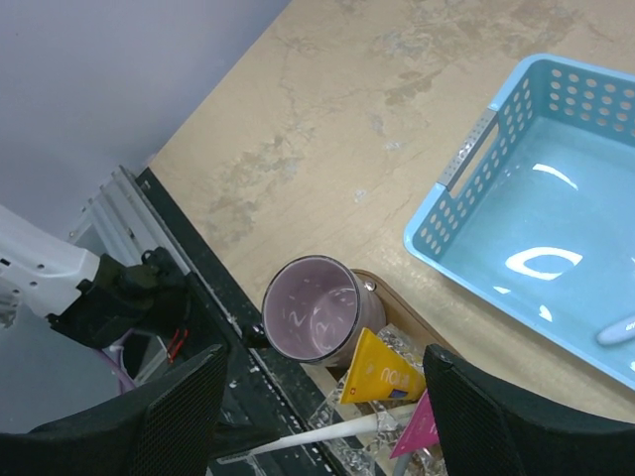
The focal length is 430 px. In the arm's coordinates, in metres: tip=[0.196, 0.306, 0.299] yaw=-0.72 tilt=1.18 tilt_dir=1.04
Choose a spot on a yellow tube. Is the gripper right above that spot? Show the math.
Yellow tube: pixel (384, 379)
Going straight down, the gripper lands at: (462, 396)
Error right in the picture ≈ -0.027 m
Error up in the picture ≈ 0.005 m
Picture right, in the arm's axes = (cos(yaw), sin(yaw)) = (cos(-0.72), sin(-0.72)) = (0.752, -0.659)
Picture up, in the arm's axes = (-sin(yaw), cos(yaw)) = (0.659, 0.752)
Move = error right × picture right + error up × picture up = -0.027 × (0.752, -0.659) + 0.005 × (0.659, 0.752) = (-0.017, 0.022) m
New position = tip + move = (0.196, 0.306) + (-0.017, 0.022) = (0.179, 0.328) m
Distance to move = √((-0.017)² + 0.022²) = 0.028 m
Lined up (within 0.02 m)? 0.028 ≥ 0.02, so no
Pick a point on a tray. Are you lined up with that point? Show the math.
Tray: pixel (582, 222)
Going straight down, the gripper lands at: (462, 396)
Error right in the picture ≈ 0.127 m
Error up in the picture ≈ 0.145 m
Picture right, in the arm's axes = (cos(yaw), sin(yaw)) = (cos(-0.72), sin(-0.72)) = (0.752, -0.659)
Picture up, in the arm's axes = (-sin(yaw), cos(yaw)) = (0.659, 0.752)
Move = error right × picture right + error up × picture up = 0.127 × (0.752, -0.659) + 0.145 × (0.659, 0.752) = (0.191, 0.025) m
New position = tip + move = (0.196, 0.306) + (0.191, 0.025) = (0.387, 0.331) m
Distance to move = √(0.191² + 0.025²) = 0.193 m
Lined up (within 0.02 m)? 0.193 ≥ 0.02, so no
